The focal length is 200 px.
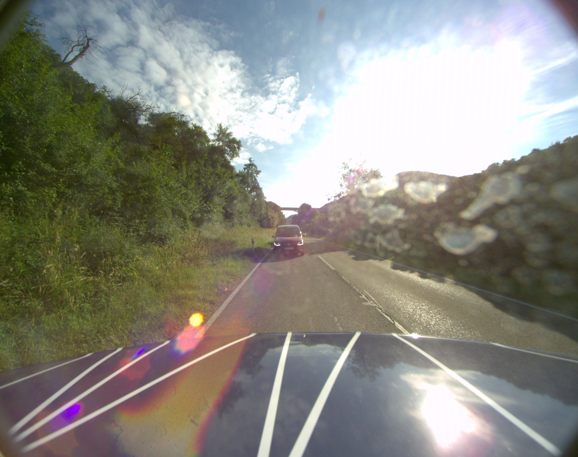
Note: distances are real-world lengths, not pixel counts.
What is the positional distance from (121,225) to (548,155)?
44.7 ft

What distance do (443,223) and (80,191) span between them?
15377mm

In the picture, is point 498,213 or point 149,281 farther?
point 498,213

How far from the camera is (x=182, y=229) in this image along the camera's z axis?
1100 centimetres

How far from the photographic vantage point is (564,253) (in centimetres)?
614

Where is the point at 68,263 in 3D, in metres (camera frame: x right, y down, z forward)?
(-4.36, 0.65, 4.00)

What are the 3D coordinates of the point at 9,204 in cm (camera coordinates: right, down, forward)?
(-657, -62, 474)

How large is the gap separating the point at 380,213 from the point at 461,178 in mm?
7906

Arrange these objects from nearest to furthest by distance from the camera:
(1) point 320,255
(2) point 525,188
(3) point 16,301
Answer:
(3) point 16,301
(2) point 525,188
(1) point 320,255

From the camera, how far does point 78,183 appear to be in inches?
227

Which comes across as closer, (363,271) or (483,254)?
(363,271)

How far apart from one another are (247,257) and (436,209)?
1161 cm

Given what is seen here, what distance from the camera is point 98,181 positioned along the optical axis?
635 cm

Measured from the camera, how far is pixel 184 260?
23.8 ft

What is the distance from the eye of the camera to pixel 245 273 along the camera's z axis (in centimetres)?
764

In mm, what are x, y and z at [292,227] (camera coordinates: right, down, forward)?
(146, -233, 13415)

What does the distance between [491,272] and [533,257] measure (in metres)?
1.58

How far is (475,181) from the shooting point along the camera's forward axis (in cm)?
891

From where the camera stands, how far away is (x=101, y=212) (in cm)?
704

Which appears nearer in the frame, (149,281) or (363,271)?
(149,281)

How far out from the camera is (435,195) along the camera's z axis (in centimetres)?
1255

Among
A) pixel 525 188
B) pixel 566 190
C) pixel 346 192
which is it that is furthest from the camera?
pixel 346 192

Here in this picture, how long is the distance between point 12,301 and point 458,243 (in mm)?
14836
